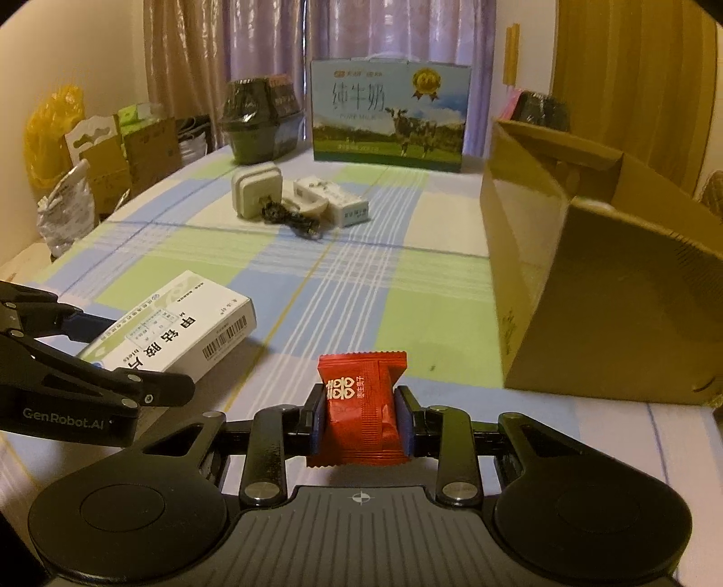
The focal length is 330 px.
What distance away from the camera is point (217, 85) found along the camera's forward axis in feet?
4.202

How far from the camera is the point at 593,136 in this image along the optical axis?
1.801 feet

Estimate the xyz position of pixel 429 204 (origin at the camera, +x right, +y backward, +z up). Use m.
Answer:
(0.095, -0.437, 0.146)

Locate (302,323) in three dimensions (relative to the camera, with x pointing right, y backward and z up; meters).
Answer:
(-0.043, -0.255, -0.009)

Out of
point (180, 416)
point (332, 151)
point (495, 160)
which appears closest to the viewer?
point (180, 416)

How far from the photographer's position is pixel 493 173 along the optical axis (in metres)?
0.338

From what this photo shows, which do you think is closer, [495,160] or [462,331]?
[462,331]

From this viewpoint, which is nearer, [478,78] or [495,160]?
[495,160]

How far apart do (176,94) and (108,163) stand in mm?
849

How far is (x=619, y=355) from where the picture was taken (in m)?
0.163

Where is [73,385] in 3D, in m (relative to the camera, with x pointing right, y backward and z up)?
(-0.106, -0.090, -0.027)

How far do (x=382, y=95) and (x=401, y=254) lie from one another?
0.339 meters

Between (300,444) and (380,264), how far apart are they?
0.805ft

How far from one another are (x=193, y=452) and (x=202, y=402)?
0.473 feet

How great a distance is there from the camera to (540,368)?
0.187 metres

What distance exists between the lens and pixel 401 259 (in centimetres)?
32.8

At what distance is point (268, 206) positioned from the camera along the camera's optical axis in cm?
38.6

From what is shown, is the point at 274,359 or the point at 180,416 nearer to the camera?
the point at 180,416

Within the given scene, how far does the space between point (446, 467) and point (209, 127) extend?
181.1 cm

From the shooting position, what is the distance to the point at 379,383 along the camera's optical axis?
0.449 ft

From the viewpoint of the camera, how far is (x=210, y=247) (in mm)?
351

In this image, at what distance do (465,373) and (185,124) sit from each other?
1.693 m

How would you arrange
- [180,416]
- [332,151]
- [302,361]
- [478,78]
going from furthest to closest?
[478,78], [332,151], [302,361], [180,416]
